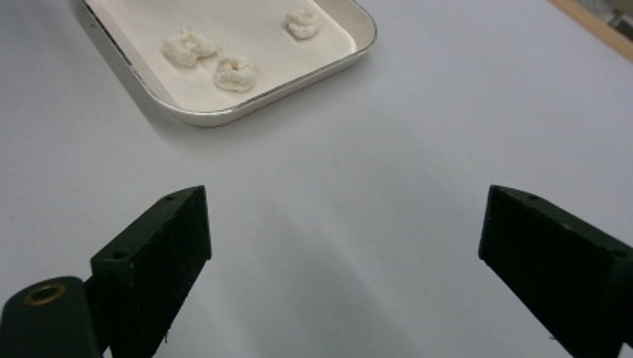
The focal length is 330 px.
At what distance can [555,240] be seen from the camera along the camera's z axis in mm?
69

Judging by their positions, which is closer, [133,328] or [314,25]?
[133,328]

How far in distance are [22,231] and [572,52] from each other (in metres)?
0.398

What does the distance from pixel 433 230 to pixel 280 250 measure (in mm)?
79

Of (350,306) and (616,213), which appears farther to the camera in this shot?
(616,213)

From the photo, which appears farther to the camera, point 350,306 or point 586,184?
point 586,184

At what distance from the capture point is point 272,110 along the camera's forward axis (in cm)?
18.8

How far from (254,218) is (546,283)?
0.114 metres

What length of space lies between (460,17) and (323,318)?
269 mm

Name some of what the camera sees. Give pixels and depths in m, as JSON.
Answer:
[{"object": "counter", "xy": [418, 133], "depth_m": 0.203}]

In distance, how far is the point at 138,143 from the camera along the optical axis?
160 mm

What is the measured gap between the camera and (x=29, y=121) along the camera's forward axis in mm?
154

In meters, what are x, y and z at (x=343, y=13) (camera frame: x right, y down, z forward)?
(0.019, -0.116, 0.232)

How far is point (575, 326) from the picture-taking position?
0.065 metres

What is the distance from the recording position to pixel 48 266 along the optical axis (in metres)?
0.126

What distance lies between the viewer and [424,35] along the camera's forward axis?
256mm

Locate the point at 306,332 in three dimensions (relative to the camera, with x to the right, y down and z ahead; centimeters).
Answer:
(-0.4, 6.2, 13.4)

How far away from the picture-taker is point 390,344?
138 millimetres
